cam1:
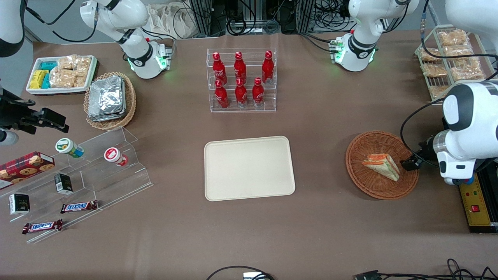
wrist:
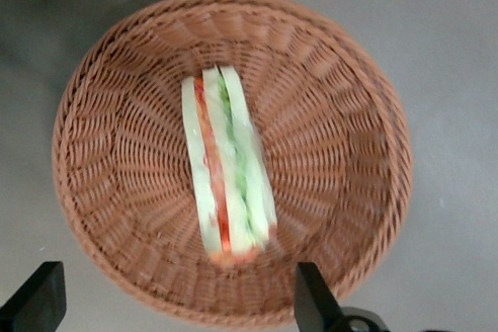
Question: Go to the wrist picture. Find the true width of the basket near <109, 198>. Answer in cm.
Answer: Approx. 29.0 cm

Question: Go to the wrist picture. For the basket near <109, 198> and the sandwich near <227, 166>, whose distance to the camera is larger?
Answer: The basket

